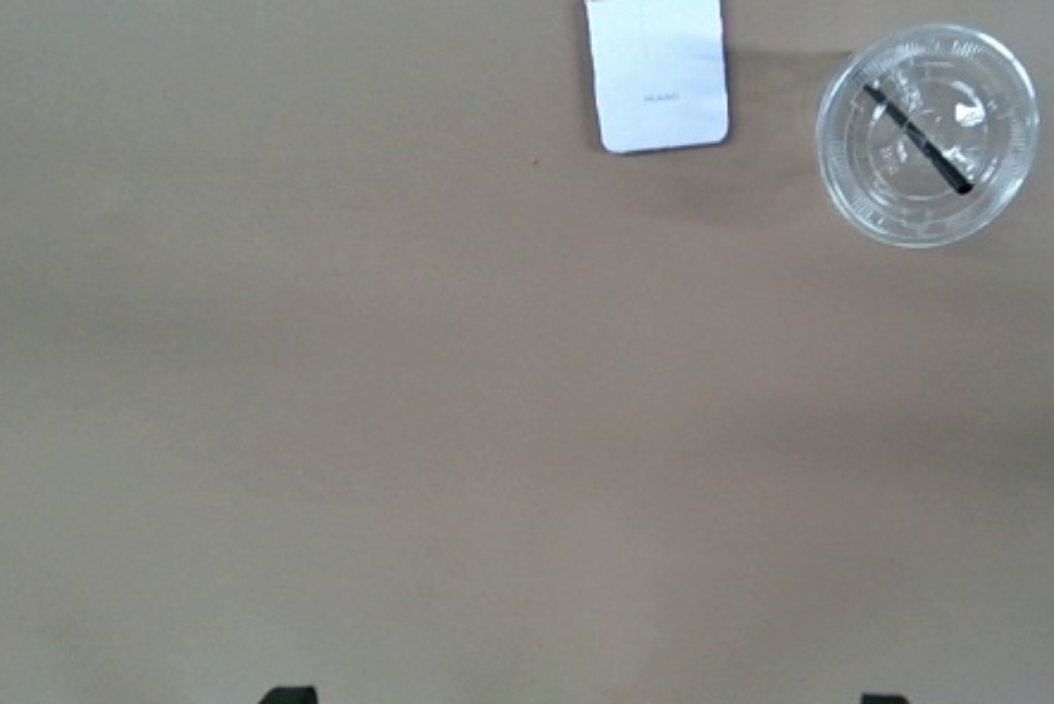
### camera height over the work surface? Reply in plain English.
The camera is 564 mm above the work surface.

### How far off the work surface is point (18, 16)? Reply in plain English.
Point (18, 16) is 0 mm above the work surface.

